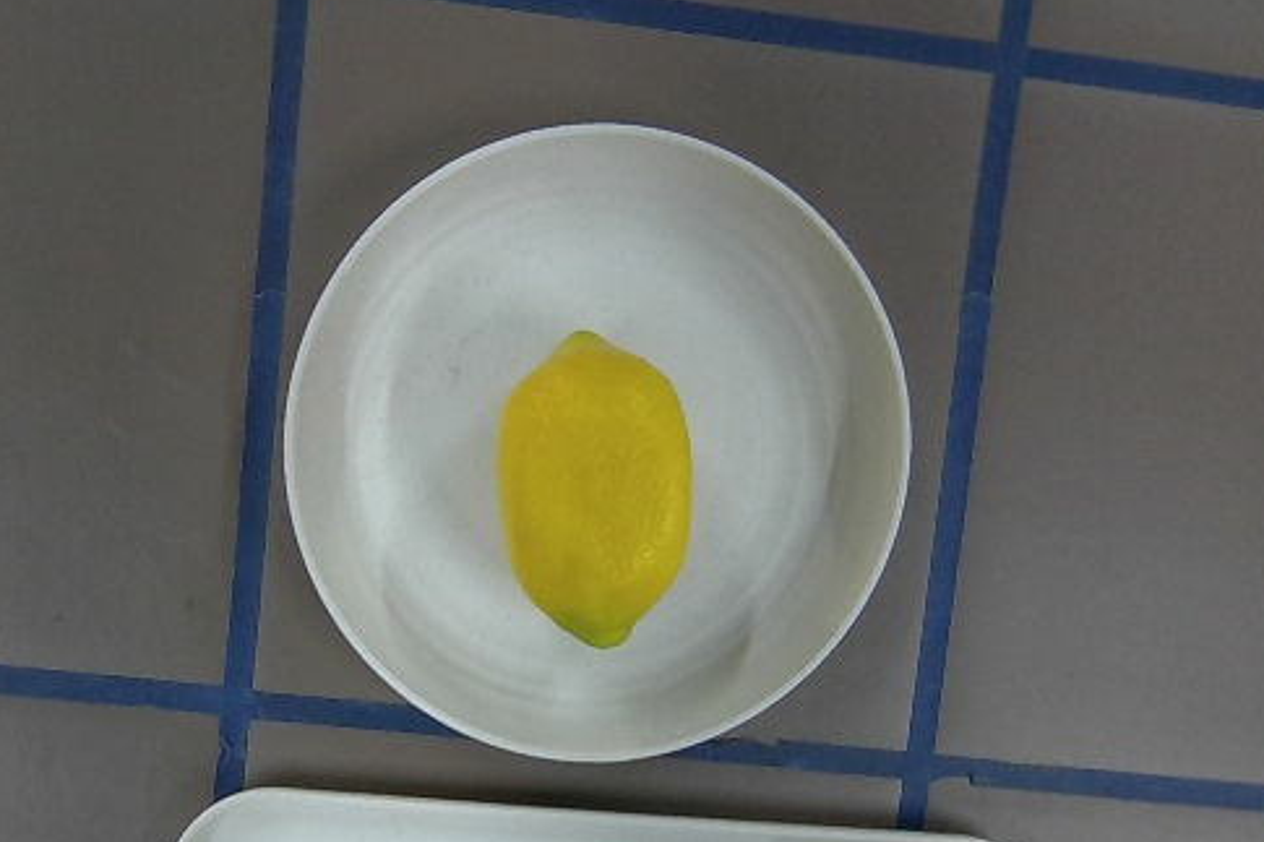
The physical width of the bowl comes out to 19.6cm.
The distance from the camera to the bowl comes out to 39.1cm.
